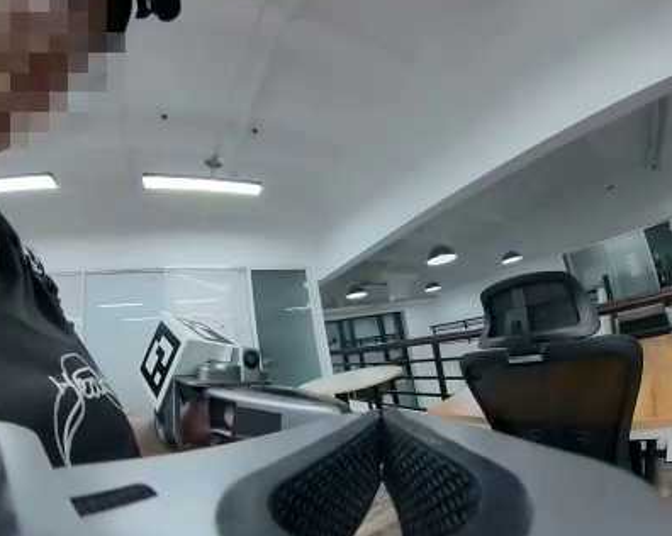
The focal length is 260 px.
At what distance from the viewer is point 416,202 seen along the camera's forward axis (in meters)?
2.360

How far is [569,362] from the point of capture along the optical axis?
40.7cm

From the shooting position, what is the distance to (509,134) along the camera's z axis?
1510 millimetres

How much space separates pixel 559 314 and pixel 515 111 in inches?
71.79

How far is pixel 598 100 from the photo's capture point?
933 millimetres

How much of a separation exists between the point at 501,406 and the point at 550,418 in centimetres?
15.3

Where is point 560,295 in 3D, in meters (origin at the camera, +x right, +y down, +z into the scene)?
(0.531, 0.062, 0.464)

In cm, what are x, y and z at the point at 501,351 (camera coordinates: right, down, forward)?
(42.0, 21.8, 55.0)

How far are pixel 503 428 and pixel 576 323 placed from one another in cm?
44.0

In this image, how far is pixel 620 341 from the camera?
319 mm

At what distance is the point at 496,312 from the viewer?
62.5cm

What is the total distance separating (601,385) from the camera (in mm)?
349

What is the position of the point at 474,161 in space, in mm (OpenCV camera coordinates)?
(1082, -880, 1795)

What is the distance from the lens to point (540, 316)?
488 mm

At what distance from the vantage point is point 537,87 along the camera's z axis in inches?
50.70
